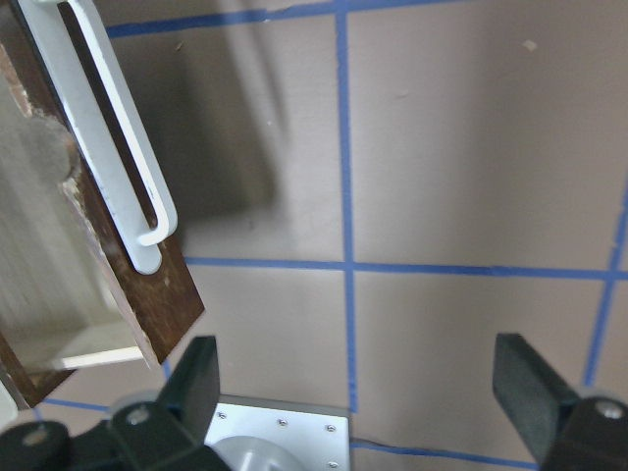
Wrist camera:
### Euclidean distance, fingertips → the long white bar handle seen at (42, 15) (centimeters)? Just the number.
26.3

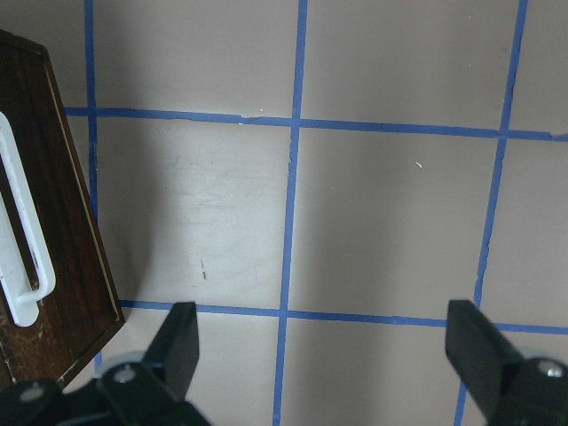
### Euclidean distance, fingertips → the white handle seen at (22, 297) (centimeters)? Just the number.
29.9

